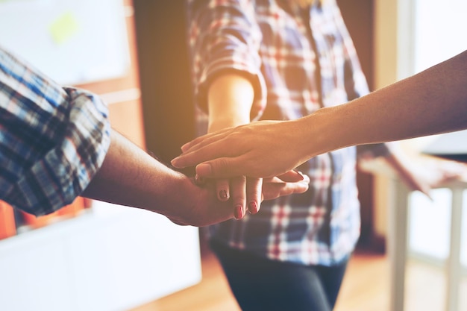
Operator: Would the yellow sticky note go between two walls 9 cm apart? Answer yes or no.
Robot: Yes.
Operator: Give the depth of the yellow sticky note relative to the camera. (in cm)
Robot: 221
